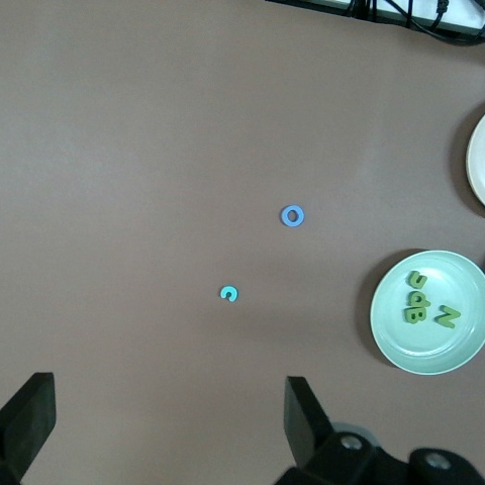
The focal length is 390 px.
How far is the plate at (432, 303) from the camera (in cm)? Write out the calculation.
True span ≈ 19.6 cm
Opposite edges: (432, 251), (432, 374)
Apparent span = 374 - 251 = 123 px
Depth = focal length · true span / apparent span = 390 · 19.6 / 123 = 62.1 cm
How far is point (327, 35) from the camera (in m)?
0.585
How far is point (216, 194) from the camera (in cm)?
59.9
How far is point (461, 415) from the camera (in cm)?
64.5
